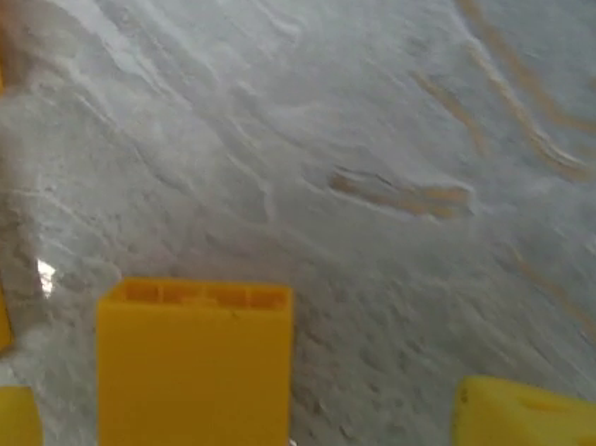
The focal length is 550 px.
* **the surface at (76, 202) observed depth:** 10 cm
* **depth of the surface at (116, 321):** 9 cm
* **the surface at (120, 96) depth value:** 9 cm
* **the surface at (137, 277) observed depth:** 10 cm
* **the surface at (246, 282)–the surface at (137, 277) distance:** 2 cm
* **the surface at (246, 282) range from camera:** 10 cm
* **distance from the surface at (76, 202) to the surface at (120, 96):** 2 cm
